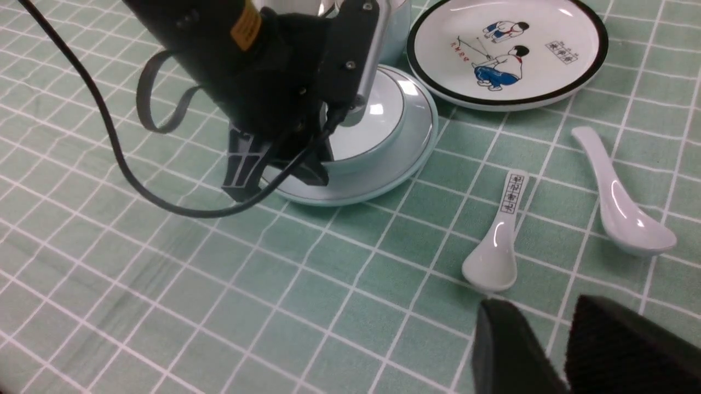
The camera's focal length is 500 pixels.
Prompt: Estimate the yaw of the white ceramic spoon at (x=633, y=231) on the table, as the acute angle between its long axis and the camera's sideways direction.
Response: 81°

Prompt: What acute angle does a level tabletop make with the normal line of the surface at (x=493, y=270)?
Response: 67°

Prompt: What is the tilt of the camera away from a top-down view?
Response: 38°

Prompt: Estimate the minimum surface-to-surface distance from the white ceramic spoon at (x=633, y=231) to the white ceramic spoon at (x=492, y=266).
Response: 4.8cm

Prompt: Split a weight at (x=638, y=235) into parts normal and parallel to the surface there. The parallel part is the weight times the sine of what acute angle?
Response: 17°

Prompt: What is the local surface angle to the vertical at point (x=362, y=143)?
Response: 81°

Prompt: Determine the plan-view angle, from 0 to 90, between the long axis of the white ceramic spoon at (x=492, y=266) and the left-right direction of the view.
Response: 61°

